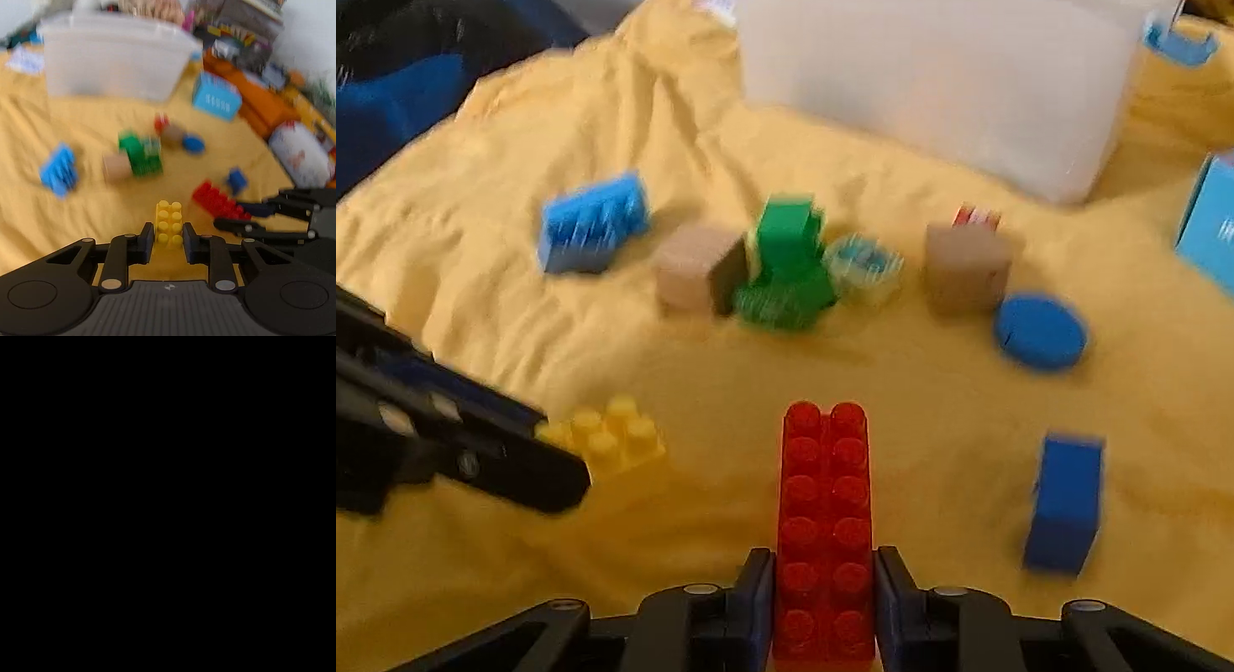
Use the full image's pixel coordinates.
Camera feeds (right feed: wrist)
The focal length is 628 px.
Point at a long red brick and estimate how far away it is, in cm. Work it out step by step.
Pixel: (825, 534)
Opposite edges: (776, 539), (873, 538)
Size in pixels = √((873 − 776)² + (539 − 538)²) = 97 px
Physical size ≈ 2.0 cm
Distance = focal length × physical size ÷ size in pixels = 628 × 2.0 ÷ 97 = 12.9 cm
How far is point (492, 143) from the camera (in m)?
0.341
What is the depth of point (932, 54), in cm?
28.8
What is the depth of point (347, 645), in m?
0.148
